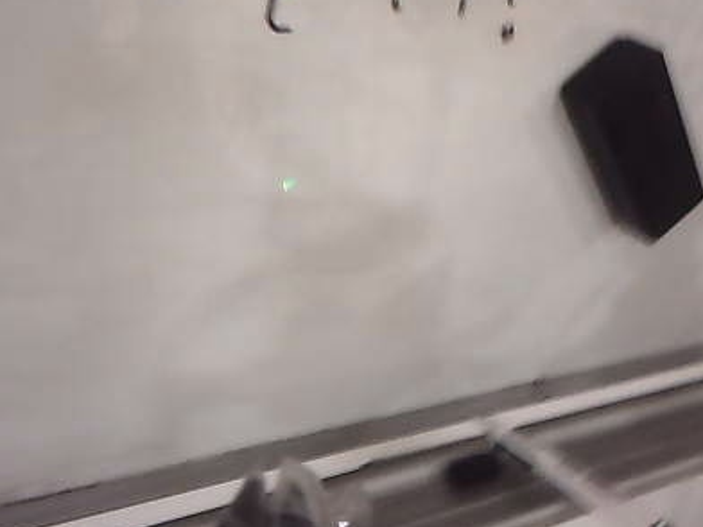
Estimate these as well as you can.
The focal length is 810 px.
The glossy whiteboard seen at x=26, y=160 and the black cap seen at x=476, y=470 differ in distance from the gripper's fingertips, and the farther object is the black cap.
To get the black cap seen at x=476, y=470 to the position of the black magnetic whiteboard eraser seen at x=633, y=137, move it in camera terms 8 centimetres right, 20 centimetres up and 5 centimetres back.
